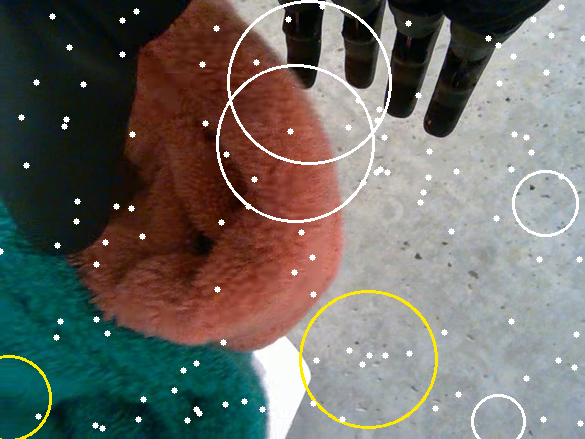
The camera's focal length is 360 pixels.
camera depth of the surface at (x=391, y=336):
482 millimeters
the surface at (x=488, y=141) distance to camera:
509 millimeters
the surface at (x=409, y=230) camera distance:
504 millimeters
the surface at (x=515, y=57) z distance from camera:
525 millimeters
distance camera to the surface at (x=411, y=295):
487 millimeters
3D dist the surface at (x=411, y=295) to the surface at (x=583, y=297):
211 millimeters
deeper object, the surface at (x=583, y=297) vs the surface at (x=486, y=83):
the surface at (x=486, y=83)
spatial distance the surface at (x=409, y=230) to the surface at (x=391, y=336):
147 millimeters
